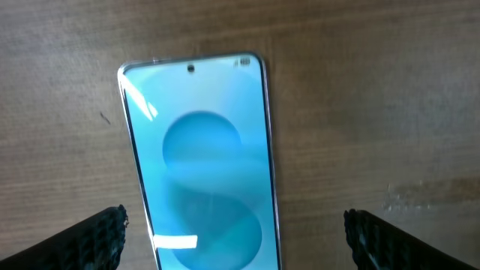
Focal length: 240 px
Question: How far is the phone near x=196, y=98 from the end of the gripper fingers?
Answer: 0.064 m

